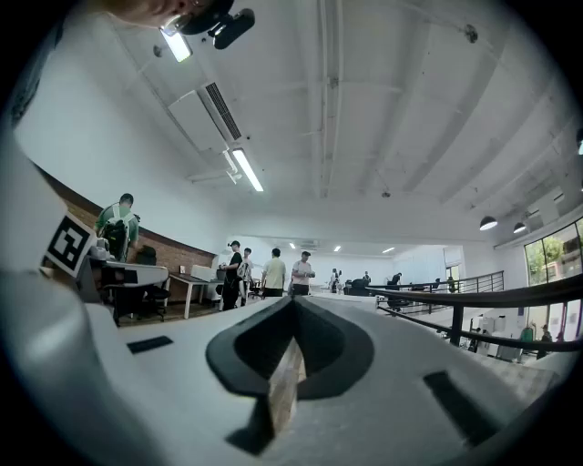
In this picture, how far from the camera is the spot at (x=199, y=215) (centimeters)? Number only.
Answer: 302.3
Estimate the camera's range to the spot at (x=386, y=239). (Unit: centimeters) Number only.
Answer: 333.7
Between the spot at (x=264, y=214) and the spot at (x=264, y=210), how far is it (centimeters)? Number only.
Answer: 12.2
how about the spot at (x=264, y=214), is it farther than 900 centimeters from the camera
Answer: no
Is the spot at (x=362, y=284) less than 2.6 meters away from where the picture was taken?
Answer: yes
